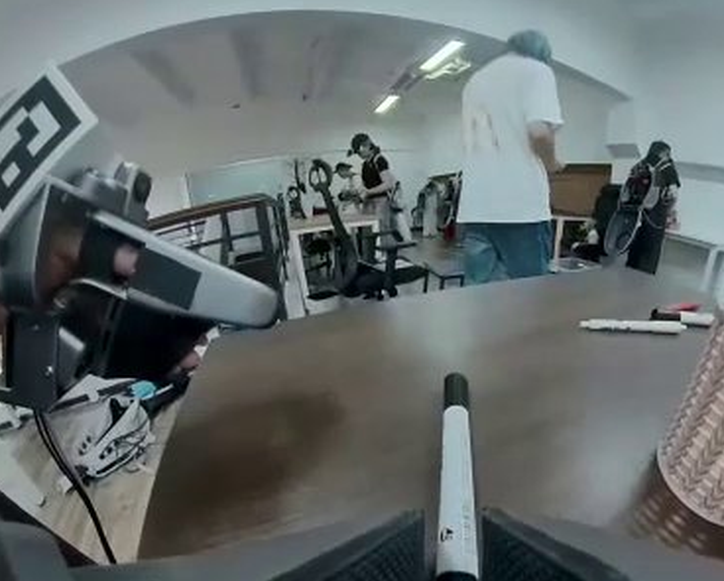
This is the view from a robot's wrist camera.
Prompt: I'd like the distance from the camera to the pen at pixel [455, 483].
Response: The camera is 113 millimeters from the pen at pixel [455, 483].

